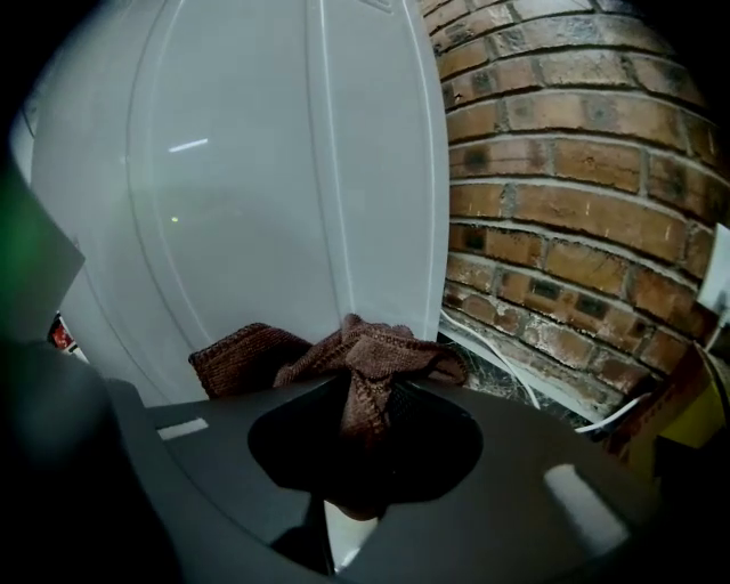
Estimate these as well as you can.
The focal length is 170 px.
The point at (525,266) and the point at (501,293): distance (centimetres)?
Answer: It's about 6.0 centimetres.
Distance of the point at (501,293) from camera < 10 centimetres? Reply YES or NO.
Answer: NO
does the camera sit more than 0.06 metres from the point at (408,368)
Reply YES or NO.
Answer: YES
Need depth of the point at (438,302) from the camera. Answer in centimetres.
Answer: Maybe 17.6 centimetres.
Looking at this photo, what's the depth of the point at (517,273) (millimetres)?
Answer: The camera is 207 millimetres from the point at (517,273).
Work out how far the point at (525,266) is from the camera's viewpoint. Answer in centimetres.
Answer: The depth is 19.4 centimetres.
